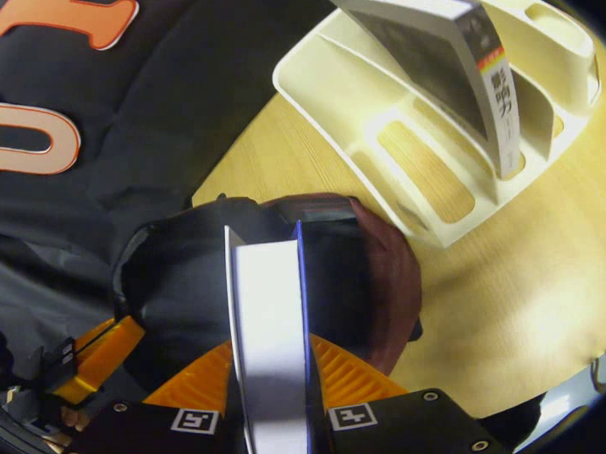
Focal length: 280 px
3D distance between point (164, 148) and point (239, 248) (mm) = 535
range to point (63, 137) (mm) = 364
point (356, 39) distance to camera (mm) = 240
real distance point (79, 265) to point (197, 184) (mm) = 479
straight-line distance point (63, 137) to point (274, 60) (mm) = 487
